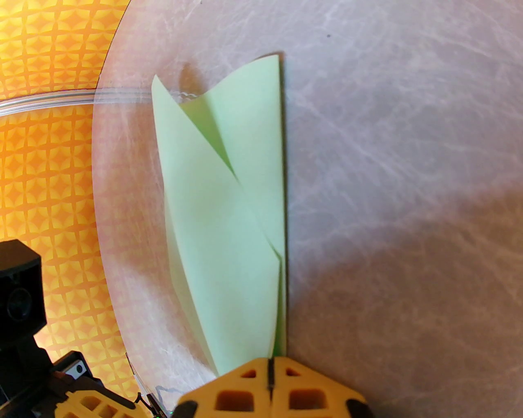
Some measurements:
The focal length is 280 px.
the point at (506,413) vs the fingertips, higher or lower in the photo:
lower
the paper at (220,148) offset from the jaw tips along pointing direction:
3.9cm
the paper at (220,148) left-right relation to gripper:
left
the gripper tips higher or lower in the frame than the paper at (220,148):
lower
